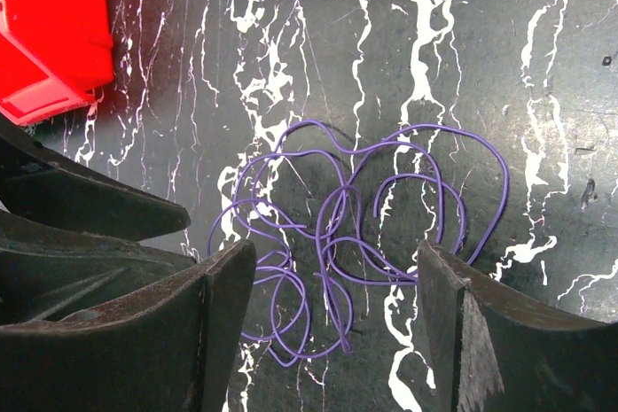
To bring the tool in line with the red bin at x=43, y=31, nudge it left.
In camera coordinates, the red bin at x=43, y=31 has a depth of 28.1 centimeters.
